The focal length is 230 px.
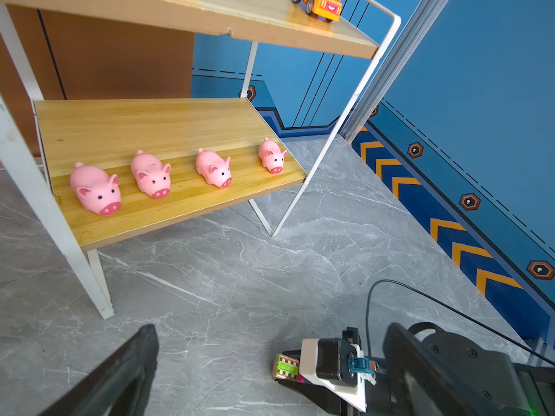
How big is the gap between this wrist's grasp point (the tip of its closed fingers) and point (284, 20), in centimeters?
18.5

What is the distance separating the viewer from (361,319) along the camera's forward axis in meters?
0.436

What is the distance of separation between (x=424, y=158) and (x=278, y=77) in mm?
488

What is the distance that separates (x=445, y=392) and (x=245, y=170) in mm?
283

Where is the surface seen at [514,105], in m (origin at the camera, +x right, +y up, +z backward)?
(0.543, 0.219, -0.540)

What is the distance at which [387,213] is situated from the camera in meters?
0.659

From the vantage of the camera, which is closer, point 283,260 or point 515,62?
point 283,260

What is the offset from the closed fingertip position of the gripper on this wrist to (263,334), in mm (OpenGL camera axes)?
(-20, -131, -266)

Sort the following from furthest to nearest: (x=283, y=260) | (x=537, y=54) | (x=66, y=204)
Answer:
1. (x=537, y=54)
2. (x=283, y=260)
3. (x=66, y=204)

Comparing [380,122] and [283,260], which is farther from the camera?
[380,122]

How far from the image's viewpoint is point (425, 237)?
0.657 m

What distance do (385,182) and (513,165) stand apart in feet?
1.031

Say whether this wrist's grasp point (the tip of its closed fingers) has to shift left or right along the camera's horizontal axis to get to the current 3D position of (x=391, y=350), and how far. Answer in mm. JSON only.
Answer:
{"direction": "right", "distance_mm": 48}

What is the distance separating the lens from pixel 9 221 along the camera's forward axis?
32.4 centimetres

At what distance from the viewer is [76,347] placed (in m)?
0.277

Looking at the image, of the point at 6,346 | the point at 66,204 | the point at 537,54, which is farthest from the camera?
the point at 537,54

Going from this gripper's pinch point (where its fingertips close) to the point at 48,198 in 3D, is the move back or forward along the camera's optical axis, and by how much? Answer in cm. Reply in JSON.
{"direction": "forward", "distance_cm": 4.8}

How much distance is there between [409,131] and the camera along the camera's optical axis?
2.383 feet

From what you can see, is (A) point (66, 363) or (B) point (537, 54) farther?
(B) point (537, 54)

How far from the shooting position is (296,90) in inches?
24.52

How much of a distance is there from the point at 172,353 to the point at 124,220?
0.624 ft

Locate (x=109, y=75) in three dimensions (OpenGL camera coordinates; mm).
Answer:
(-281, 207, -380)

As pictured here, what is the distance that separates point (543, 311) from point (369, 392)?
0.616 meters

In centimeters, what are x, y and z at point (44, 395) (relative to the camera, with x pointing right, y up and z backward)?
(-24.8, -18.7, -24.7)

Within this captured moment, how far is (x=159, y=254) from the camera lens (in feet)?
1.223

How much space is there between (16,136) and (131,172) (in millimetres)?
126

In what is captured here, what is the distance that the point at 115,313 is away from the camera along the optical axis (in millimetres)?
309
